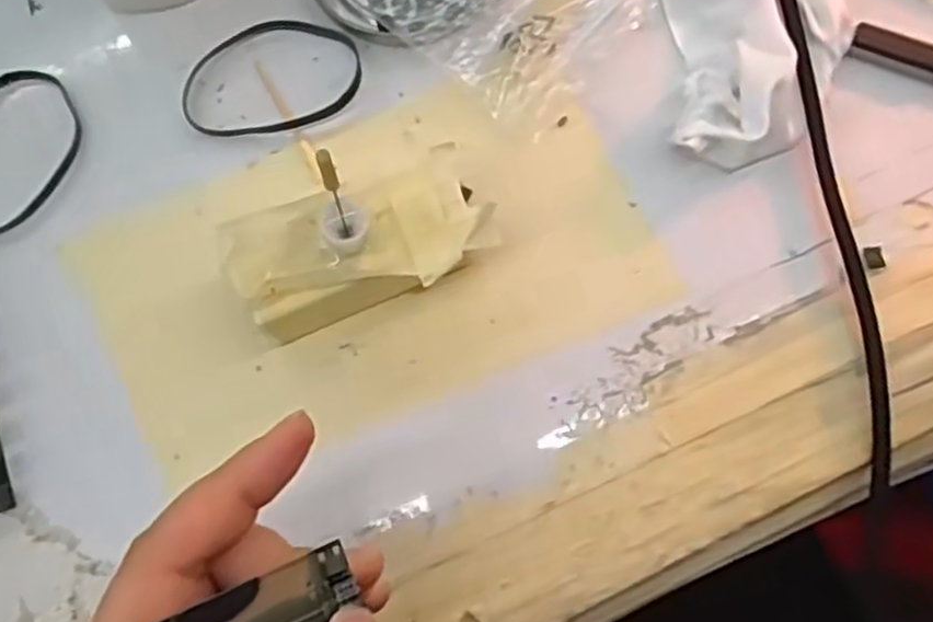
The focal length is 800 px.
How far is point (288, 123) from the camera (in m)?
0.308
